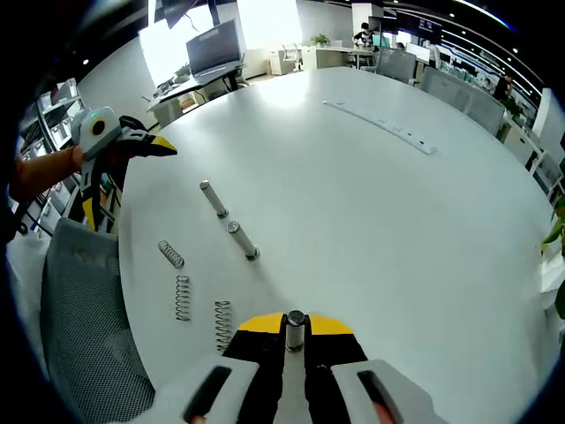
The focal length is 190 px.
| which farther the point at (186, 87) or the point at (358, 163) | The point at (186, 87) |
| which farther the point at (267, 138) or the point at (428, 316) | The point at (267, 138) |
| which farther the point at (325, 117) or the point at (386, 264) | The point at (325, 117) |
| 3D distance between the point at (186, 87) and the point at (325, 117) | 23.4 in |
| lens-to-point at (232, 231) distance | 6.0 in |
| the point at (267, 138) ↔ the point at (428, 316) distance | 14.8 in |
